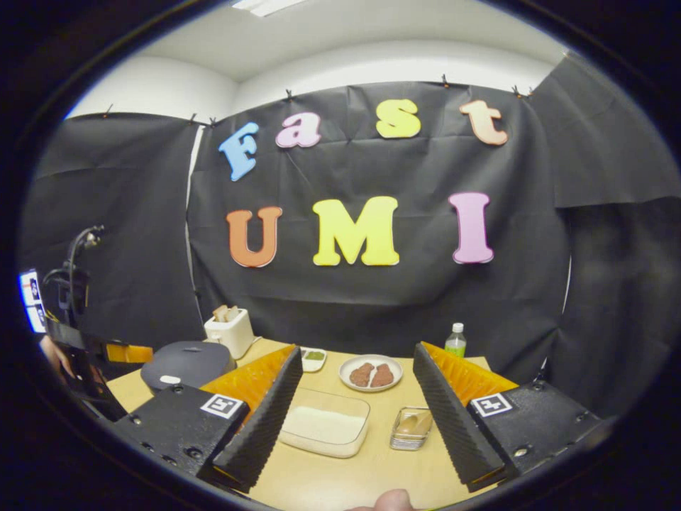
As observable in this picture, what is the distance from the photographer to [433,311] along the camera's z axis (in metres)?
0.83

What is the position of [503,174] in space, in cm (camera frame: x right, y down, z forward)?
(67.0, -39.0, 70.9)

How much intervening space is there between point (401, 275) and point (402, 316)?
197mm

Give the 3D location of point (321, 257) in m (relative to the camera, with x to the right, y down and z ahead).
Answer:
(-0.081, 0.009, 0.977)

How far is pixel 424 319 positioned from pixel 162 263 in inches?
50.55

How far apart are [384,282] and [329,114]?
37.06 inches

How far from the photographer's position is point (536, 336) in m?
0.63

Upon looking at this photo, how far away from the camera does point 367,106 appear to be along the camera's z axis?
867mm

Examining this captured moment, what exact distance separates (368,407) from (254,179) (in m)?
1.15

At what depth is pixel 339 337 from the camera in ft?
3.11

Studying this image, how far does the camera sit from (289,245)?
100.2cm

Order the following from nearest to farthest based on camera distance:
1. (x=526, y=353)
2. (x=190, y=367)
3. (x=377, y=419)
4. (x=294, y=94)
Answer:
(x=190, y=367) < (x=377, y=419) < (x=526, y=353) < (x=294, y=94)

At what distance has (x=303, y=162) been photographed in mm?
964

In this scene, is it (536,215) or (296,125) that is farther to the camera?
(296,125)

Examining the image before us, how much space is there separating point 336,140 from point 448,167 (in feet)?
1.69

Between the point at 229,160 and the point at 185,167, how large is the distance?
0.29 m

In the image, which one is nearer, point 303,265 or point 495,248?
point 495,248

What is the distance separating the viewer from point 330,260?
3.173ft

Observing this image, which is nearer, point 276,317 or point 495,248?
point 495,248

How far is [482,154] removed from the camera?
0.75 meters

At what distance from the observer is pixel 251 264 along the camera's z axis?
3.408ft

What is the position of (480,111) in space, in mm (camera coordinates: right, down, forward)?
(659, -808, 718)

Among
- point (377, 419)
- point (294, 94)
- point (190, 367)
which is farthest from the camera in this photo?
point (294, 94)
